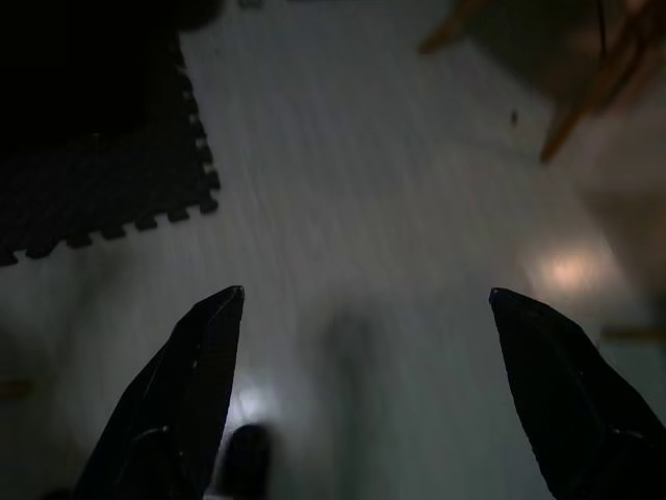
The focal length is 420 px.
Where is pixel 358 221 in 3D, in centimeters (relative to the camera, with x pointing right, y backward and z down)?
(4.5, -81.7, -4.7)

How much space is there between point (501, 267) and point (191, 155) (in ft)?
2.04

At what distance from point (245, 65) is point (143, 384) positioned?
0.92m

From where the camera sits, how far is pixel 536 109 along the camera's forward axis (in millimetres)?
954

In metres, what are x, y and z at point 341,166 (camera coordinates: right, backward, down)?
(0.013, -0.844, -0.158)

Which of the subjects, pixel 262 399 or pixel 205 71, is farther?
pixel 205 71

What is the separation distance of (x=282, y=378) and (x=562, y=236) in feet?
2.02

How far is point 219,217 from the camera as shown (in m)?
0.77

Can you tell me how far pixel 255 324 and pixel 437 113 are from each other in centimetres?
57.8

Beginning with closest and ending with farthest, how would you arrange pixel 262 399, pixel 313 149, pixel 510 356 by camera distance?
pixel 510 356
pixel 262 399
pixel 313 149

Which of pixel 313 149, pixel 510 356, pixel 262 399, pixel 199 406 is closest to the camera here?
pixel 199 406

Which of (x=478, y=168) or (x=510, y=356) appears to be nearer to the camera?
(x=510, y=356)

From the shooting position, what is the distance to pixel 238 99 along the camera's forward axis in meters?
0.85

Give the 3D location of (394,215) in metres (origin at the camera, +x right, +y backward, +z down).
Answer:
(0.116, -0.832, -0.060)

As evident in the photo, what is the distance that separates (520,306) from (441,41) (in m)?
1.01

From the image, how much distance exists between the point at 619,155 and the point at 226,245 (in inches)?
34.27

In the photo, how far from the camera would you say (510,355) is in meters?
0.10

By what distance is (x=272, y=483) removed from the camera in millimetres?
643

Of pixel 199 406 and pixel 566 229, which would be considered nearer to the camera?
pixel 199 406

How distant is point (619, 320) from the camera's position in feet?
2.72

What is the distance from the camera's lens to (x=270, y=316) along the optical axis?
0.73m

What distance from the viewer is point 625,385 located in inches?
2.93

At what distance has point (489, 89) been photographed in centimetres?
95.5
